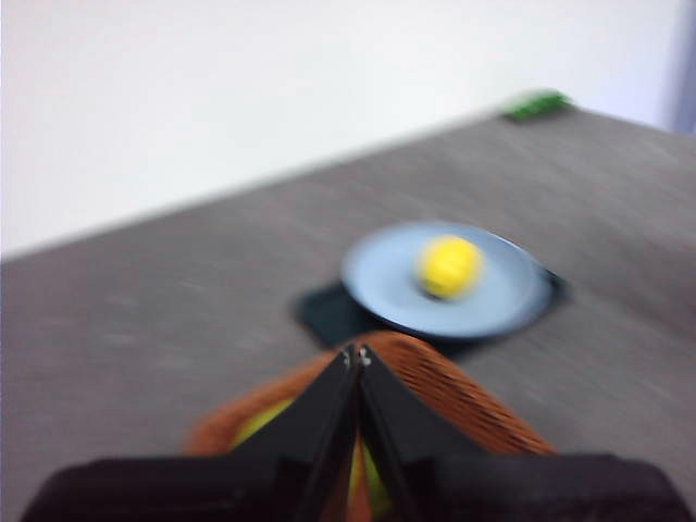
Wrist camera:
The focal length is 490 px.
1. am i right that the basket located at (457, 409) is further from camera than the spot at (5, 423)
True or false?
false
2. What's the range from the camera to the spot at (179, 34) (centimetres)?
68.2 cm
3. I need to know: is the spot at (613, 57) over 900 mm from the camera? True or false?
true
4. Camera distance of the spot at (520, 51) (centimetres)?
103.3 cm
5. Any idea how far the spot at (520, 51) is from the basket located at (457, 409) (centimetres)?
90.7 cm
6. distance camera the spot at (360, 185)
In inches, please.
32.4 in
